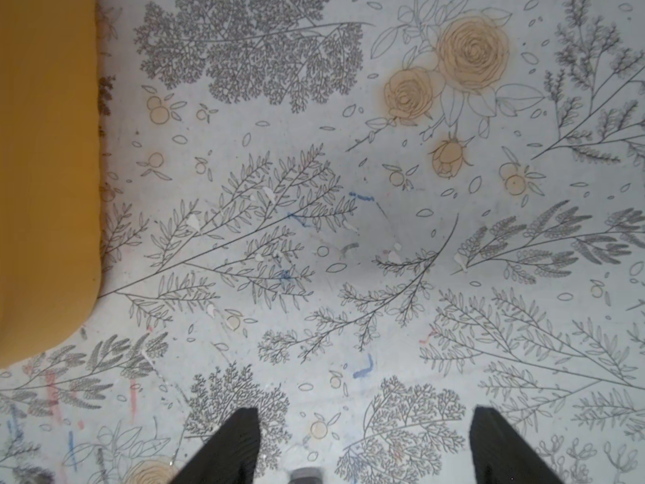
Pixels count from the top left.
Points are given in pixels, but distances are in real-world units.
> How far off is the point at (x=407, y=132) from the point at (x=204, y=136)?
about 11.5cm
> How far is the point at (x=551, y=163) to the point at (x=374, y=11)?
about 12.4cm
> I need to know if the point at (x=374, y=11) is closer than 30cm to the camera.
yes
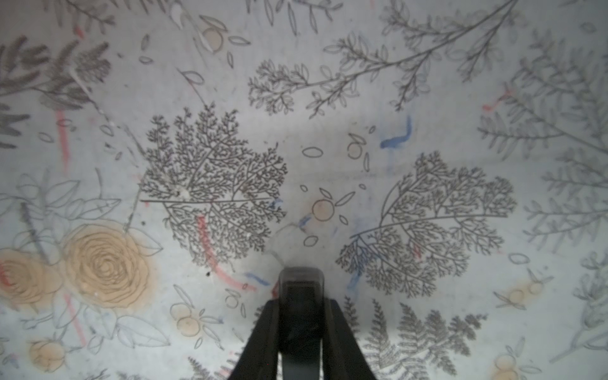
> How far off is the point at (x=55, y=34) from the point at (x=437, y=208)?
about 15.7cm
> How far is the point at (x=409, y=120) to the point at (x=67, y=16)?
about 12.9cm
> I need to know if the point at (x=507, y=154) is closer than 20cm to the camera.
yes
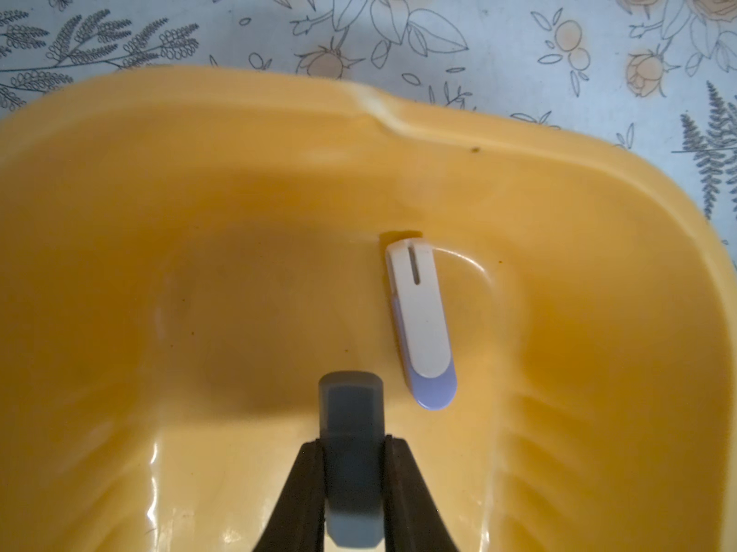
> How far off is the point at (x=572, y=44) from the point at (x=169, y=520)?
about 22.8cm
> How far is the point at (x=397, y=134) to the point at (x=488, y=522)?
about 14.1cm
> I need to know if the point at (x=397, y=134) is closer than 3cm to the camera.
no
